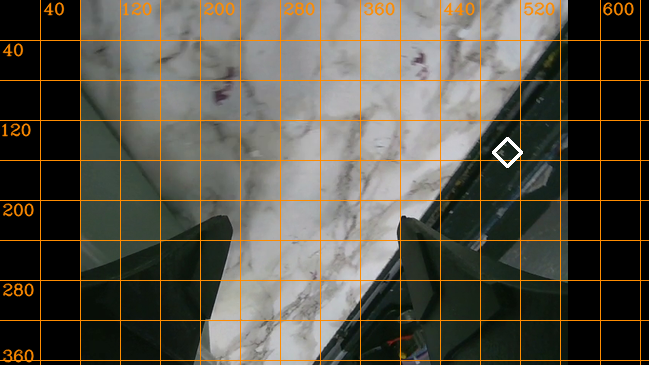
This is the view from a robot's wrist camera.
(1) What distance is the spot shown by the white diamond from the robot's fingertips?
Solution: approximately 22.5 centimetres
